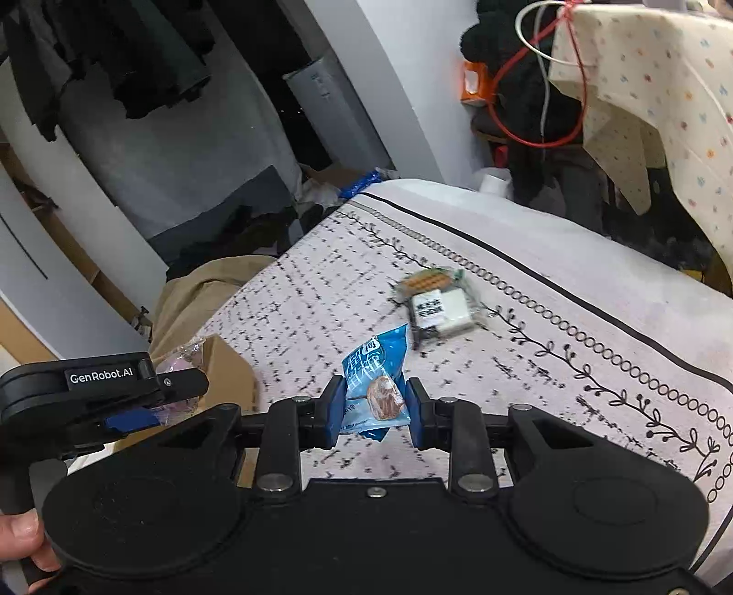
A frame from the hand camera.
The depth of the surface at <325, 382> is 0.36 m.
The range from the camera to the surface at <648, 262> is 0.27 m.
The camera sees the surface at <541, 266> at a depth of 0.33 m.
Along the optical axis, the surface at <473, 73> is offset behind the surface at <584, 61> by 0.52 m.
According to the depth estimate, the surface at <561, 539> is 0.04 m from the camera.
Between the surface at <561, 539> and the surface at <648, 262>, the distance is 0.34 m.
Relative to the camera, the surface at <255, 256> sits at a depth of 1.04 m.
